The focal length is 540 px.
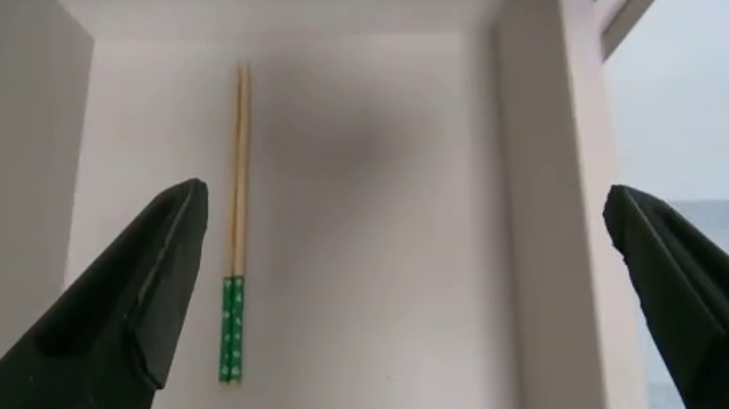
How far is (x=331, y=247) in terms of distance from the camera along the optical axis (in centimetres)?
39.6

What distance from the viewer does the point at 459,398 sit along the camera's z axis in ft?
1.21

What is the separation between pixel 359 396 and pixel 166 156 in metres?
0.23

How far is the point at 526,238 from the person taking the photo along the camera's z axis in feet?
1.13

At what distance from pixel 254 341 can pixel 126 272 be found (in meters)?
0.30

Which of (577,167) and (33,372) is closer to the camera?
(33,372)

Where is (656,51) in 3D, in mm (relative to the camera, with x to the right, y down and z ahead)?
(170, -89, 308)

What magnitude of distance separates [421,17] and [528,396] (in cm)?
27.4

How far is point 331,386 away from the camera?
374 mm

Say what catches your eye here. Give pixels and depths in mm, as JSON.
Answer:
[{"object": "drawer", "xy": [554, 246], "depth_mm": 300}, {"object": "chopsticks", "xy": [238, 229], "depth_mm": 396}]

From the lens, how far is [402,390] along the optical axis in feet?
1.22

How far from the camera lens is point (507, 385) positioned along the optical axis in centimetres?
36.8

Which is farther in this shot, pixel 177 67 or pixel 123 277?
pixel 177 67

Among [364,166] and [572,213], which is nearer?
[572,213]

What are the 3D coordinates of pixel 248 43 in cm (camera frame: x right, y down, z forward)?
(-8.9, -12.4, 41.5)

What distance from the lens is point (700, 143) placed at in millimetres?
458

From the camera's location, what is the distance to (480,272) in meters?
0.39

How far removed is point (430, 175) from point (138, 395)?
327 mm
